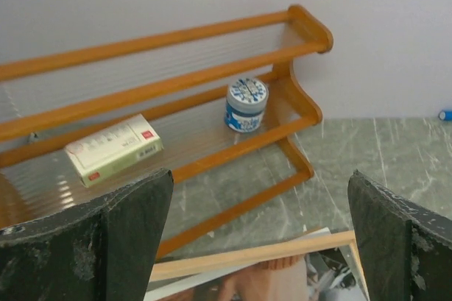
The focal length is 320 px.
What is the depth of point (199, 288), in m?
0.509
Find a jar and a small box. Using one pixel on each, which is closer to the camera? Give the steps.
Jar: at (246, 104), depth ≈ 48.3 cm
Small box: at (113, 149), depth ≈ 42.4 cm
Compare the depths: 42.4 < 48.3
Answer: small box
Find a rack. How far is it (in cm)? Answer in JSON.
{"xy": [144, 92], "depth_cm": 35.7}
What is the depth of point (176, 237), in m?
0.539
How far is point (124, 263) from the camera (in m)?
0.101
